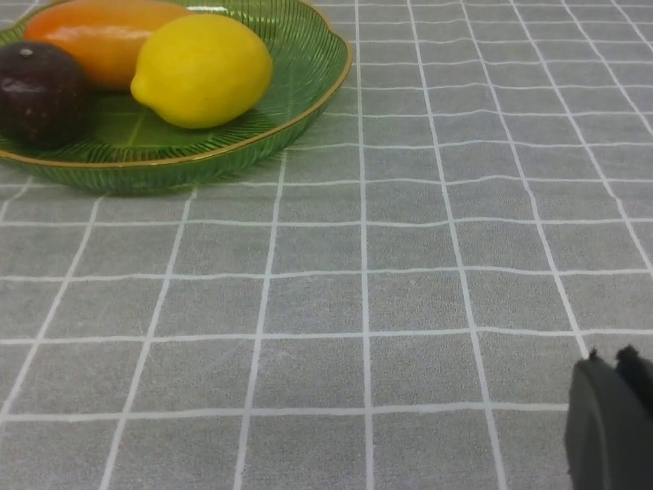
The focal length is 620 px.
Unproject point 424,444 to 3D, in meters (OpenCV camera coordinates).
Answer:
(0.038, 0.078, 0.236)

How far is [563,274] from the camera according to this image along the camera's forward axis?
0.303 metres

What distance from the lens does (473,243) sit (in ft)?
1.051

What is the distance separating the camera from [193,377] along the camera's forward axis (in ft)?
0.865

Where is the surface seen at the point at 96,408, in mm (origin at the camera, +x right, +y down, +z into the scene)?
(-92, 66, 254)

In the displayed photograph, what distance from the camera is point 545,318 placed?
0.282 m

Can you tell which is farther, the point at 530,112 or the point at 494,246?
the point at 530,112

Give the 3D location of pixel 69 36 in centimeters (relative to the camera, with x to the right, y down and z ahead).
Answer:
(-16.0, -13.0, 40.3)

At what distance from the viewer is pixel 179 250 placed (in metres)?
0.323

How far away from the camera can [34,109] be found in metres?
0.363

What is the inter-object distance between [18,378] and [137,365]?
0.158 ft

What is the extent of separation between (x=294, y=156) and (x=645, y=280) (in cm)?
21.1

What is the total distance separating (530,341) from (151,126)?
275 millimetres

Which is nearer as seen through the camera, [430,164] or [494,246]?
[494,246]

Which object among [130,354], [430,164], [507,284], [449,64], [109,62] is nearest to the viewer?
[130,354]

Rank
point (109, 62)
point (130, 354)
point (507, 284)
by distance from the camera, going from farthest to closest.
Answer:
point (109, 62) → point (507, 284) → point (130, 354)

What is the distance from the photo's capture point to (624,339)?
0.272 metres

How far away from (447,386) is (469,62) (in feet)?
0.994

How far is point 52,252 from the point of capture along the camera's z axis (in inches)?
12.77

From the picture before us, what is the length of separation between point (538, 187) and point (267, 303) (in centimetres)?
17.5

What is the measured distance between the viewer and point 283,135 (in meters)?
0.348

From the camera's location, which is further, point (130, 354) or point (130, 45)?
point (130, 45)

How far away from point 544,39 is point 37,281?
1.369 ft
